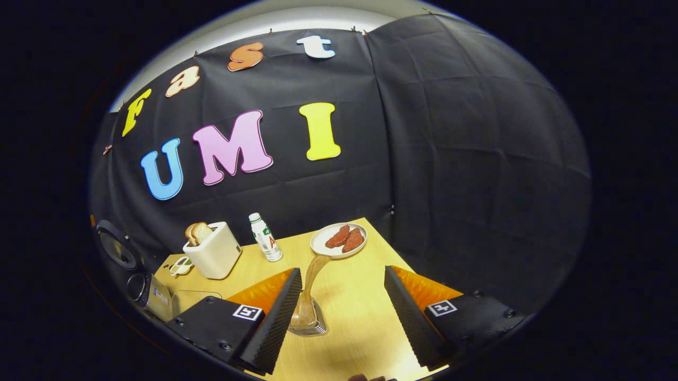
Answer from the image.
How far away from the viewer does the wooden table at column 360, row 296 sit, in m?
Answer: 0.334
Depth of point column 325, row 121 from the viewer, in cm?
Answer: 72.9
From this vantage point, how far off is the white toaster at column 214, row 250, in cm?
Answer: 42.9
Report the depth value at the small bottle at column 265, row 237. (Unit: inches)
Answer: 19.4
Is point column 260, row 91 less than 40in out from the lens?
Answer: yes
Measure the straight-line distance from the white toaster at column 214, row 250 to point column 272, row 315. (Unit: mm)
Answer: 542
